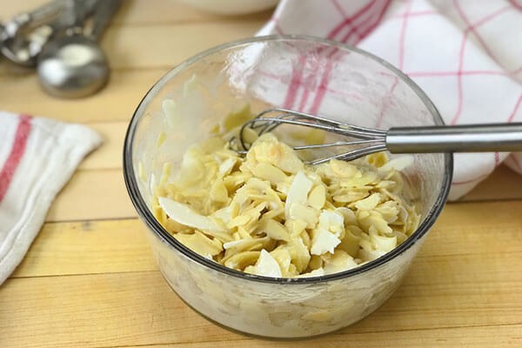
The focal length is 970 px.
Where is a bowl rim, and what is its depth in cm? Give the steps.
Pixel: (256, 277)
Opposite edges: (123, 160), (449, 181)
Span in the image = √((449 − 123)² + (181 − 160)²) = 327 px
True span ≈ 16.9 cm
Depth = focal length × true span / span in the image = 970 × 16.9 / 327 = 50.1 cm
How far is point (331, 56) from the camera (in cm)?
59.6
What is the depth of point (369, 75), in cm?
58.8
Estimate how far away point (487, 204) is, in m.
0.603
